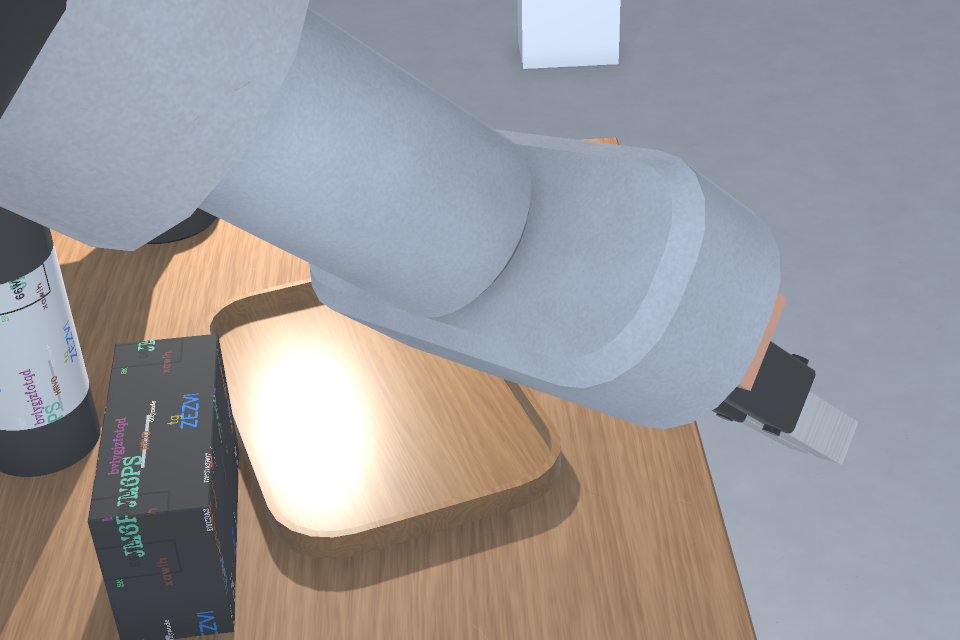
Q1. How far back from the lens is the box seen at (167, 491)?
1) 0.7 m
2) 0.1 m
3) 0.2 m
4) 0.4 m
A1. 1

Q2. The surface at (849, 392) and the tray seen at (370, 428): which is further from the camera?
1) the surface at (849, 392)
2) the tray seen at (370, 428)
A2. 1

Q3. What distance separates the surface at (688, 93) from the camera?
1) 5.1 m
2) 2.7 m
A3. 2

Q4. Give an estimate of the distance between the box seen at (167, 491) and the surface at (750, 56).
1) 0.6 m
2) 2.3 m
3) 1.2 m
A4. 2

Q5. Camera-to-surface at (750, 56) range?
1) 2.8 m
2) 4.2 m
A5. 1

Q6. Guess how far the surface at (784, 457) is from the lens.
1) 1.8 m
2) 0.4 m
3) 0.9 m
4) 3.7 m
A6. 1

